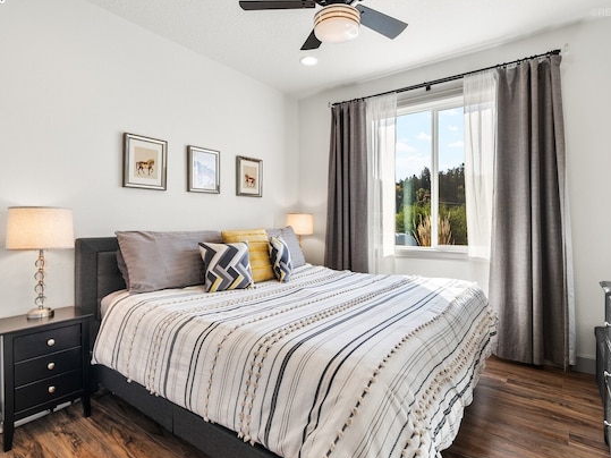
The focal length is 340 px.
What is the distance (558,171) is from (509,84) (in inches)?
33.4

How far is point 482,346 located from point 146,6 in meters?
3.27

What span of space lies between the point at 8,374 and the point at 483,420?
8.72 feet

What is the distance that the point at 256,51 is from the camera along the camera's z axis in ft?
10.4

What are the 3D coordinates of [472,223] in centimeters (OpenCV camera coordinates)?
(152, -5, 305)

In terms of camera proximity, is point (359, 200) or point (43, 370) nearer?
point (43, 370)

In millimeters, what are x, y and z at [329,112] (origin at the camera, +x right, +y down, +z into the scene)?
(290, -1399, 4105)

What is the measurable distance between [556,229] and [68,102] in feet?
12.2

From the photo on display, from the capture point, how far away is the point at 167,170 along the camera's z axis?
3.01 meters

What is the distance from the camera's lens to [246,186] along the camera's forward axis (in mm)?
3721

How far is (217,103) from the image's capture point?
3.42 meters

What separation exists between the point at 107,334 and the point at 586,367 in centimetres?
347

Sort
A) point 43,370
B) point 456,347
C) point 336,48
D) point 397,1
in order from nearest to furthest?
point 456,347
point 43,370
point 397,1
point 336,48

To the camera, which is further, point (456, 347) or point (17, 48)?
point (17, 48)

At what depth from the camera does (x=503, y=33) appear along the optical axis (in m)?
2.79

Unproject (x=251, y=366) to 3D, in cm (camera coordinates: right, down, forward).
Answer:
(-21, 54, 135)

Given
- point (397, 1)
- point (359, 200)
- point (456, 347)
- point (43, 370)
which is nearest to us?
point (456, 347)

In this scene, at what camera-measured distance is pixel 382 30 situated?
211 centimetres

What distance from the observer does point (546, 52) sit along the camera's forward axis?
273 cm

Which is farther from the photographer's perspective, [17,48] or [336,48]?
[336,48]

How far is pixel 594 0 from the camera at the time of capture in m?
2.36

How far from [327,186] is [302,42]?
1606 millimetres

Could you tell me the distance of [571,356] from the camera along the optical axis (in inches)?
102
